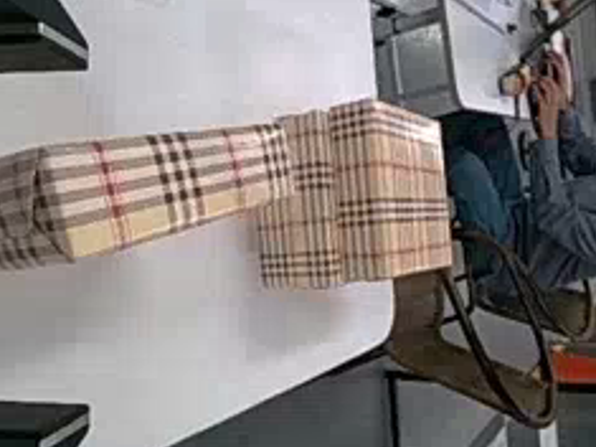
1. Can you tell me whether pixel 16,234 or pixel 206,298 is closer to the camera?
Pixel 16,234
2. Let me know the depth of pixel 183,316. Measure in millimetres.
Around 305 mm
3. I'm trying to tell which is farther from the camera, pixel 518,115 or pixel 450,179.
Pixel 450,179
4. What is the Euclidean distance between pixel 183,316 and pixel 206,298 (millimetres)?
Around 20 mm
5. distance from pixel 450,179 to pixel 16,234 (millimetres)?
Around 1545 mm
